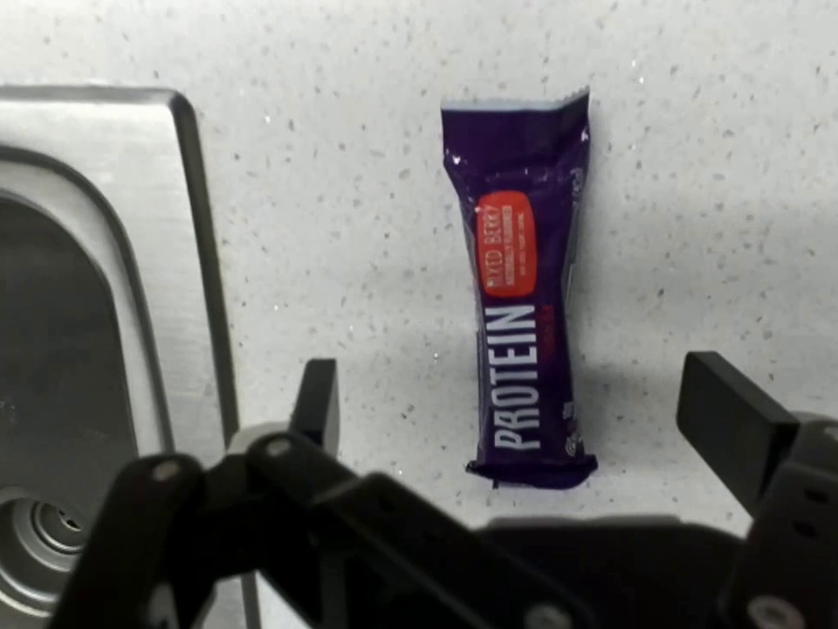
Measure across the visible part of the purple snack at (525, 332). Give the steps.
Physical size ~ 14.0 cm
Endpoints: (515, 103), (532, 486)
Size in pixels = sqrt((532 - 515)**2 + (486 - 103)**2) = 383 px
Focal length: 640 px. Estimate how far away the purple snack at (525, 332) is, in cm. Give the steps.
Depth = focal length * physical size / size in pixels = 640 * 14.0 / 383 = 23.4 cm
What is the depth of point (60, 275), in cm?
40.1
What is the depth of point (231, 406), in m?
0.27
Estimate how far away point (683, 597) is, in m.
0.08
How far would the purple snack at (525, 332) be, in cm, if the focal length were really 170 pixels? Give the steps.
Depth = focal length * physical size / size in pixels = 170 * 14.0 / 383 = 6.2 cm
